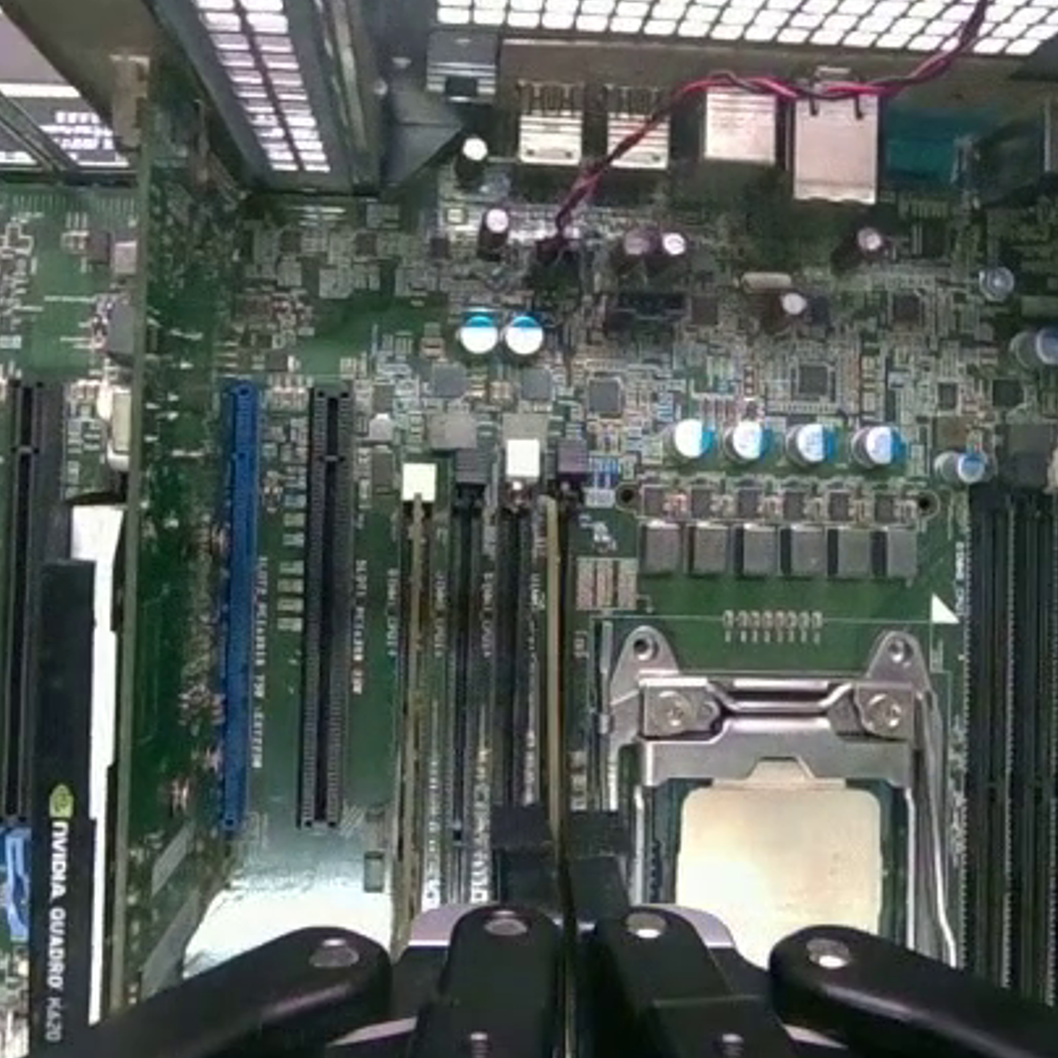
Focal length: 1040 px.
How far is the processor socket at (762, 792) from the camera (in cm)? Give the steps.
Real size: about 7.3 cm
Edges: (611, 792), (946, 792)
Apparent size = 946 - 611 = 335 px
Distance from the camera = focal length * real size / apparent size = 1040 * 7.3 / 335 = 22.7 cm
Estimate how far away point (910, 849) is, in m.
0.218
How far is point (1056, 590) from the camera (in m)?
0.227
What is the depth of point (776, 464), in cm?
22.6
